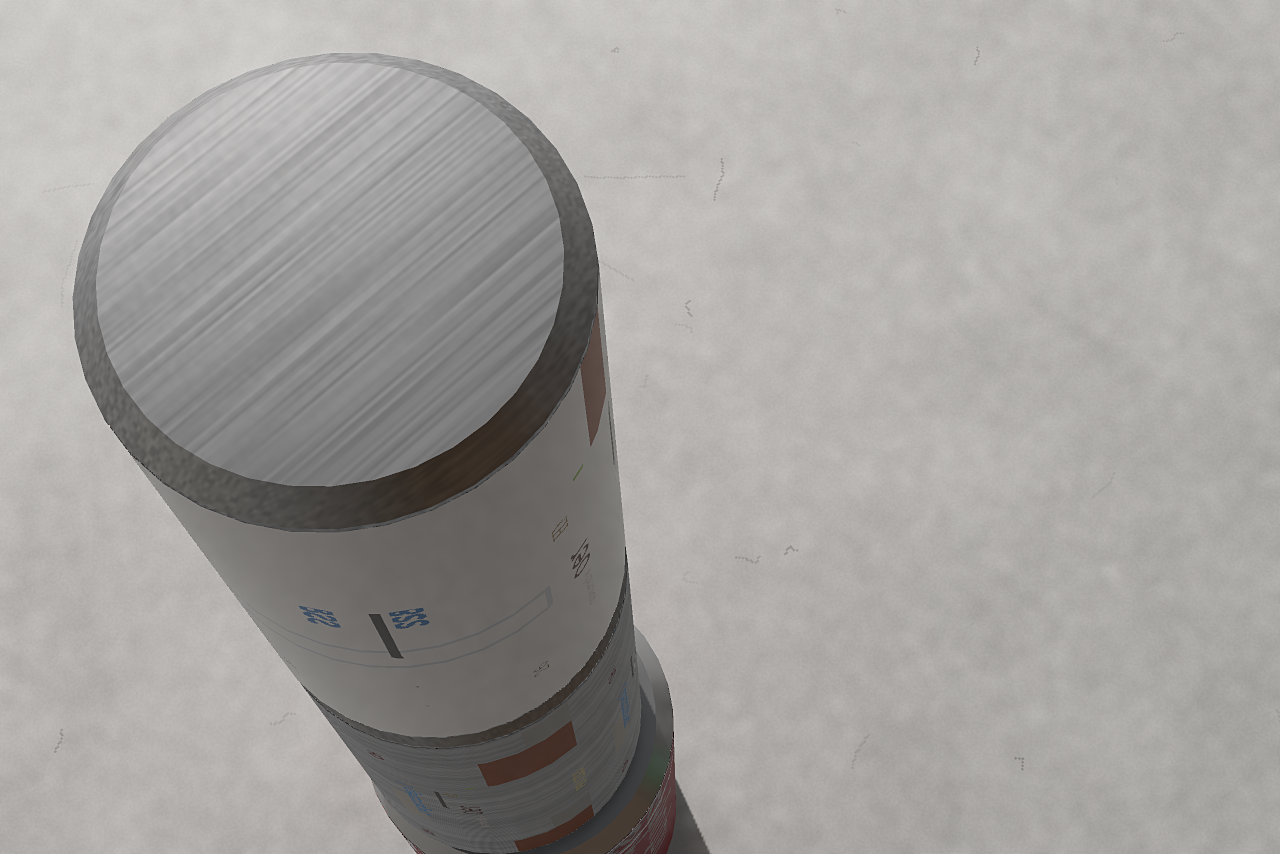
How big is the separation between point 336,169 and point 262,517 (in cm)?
4.6

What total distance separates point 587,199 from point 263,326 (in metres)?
0.41

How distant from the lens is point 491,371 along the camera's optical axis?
9.55 inches

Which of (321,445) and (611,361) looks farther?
(611,361)

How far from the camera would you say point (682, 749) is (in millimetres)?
583

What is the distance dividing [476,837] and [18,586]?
22.8cm

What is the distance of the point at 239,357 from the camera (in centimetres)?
24.4

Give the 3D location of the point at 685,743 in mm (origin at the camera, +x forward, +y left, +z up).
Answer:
(584, -13, -92)

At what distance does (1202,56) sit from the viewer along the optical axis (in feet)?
2.17

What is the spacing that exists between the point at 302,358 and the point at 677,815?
35.7 cm

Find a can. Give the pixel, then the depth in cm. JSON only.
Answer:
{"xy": [369, 380], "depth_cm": 24.2}

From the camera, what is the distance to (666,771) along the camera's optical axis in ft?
1.56

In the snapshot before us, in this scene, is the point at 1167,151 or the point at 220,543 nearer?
the point at 220,543

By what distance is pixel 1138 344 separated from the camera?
62.6 centimetres

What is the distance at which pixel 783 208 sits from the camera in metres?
0.65

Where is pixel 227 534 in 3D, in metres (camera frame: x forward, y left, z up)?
(0.251, 0.051, -0.013)

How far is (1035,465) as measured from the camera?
61.2 centimetres
